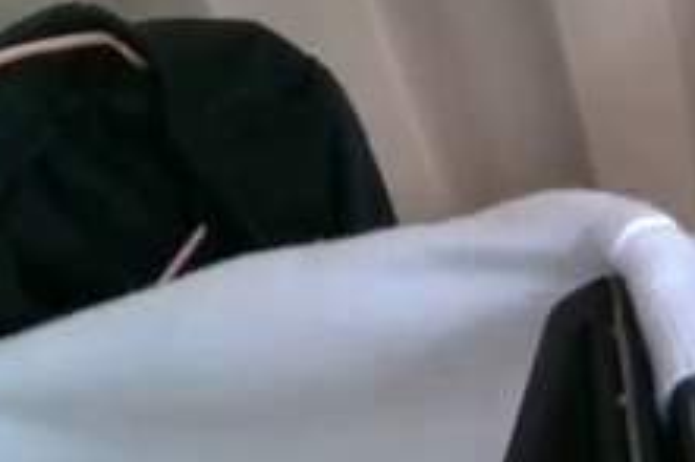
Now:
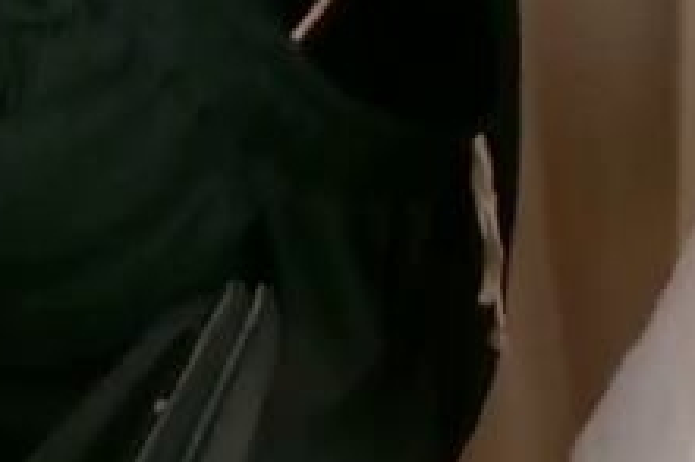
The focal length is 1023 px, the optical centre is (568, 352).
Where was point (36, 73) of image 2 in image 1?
out of view
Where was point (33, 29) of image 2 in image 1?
out of view
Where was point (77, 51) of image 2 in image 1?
out of view
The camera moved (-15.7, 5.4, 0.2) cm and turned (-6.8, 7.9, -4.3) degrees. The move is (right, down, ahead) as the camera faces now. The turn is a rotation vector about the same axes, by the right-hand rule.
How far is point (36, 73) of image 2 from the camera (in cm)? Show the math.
Match in image 1: out of view, so can't triangulate
Depth ≈ 27.4 cm
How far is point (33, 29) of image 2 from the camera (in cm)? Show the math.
Match in image 1: out of view, so can't triangulate
Depth ≈ 27.2 cm
